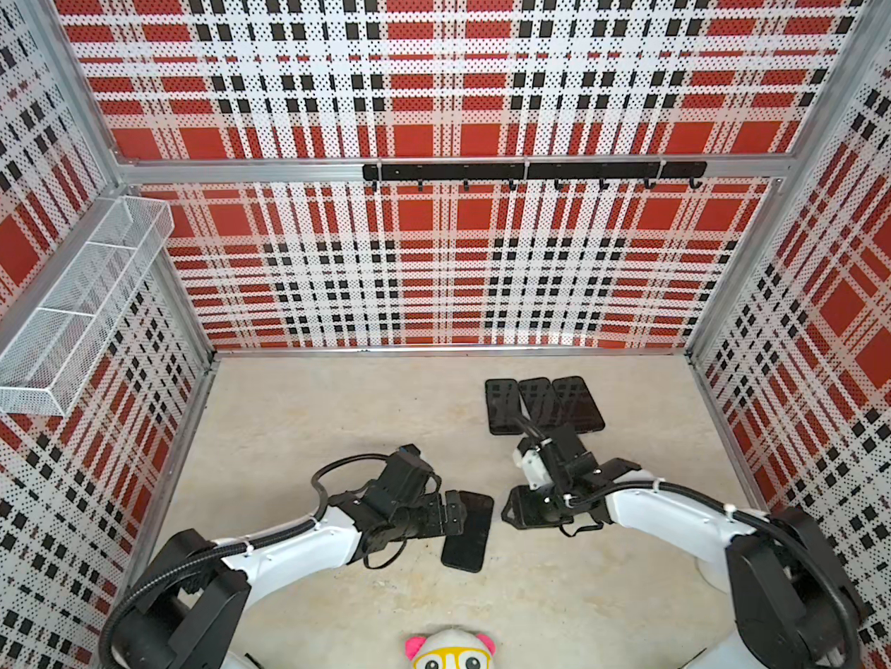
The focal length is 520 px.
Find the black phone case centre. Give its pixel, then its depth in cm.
(505, 415), 113.2 cm
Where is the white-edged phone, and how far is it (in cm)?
(575, 397), 114.5 cm
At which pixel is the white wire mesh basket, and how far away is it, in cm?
(42, 371), 69.3 cm
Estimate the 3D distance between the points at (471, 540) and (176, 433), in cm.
70.2
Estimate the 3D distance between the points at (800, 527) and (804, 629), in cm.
8.8
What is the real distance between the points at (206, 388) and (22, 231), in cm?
51.1
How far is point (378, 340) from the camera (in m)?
1.277
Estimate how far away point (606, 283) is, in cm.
115.5
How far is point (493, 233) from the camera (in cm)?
104.5
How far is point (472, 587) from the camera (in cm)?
88.2
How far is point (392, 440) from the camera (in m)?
1.076
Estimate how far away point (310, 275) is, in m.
1.120
